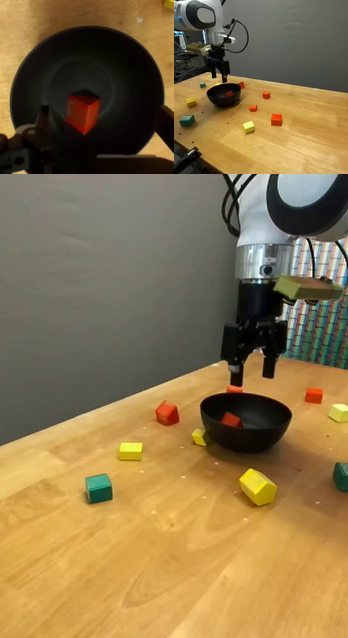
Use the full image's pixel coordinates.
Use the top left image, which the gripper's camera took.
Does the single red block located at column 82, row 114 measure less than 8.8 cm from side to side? yes
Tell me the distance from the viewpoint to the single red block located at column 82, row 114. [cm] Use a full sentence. The single red block located at column 82, row 114 lies at roughly 25.6 cm from the camera.
